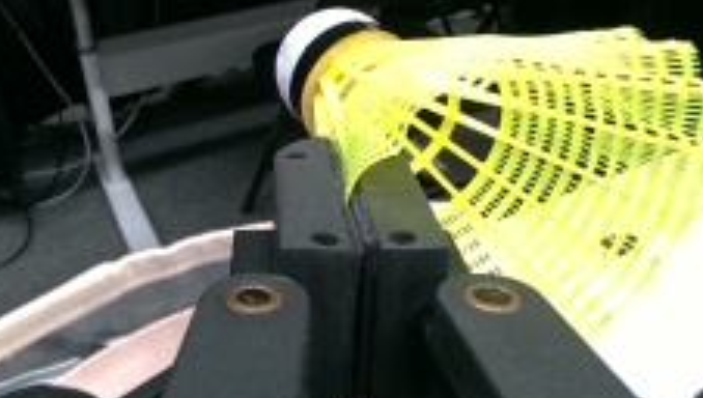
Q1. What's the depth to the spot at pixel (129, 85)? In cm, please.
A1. 159.8 cm

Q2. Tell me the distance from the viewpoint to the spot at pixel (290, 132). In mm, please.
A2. 1347 mm

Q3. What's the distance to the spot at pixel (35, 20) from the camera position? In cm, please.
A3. 165.5 cm

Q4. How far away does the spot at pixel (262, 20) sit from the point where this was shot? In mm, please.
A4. 1672 mm

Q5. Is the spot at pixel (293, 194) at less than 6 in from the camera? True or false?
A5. true

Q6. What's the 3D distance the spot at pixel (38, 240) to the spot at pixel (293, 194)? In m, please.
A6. 1.628 m

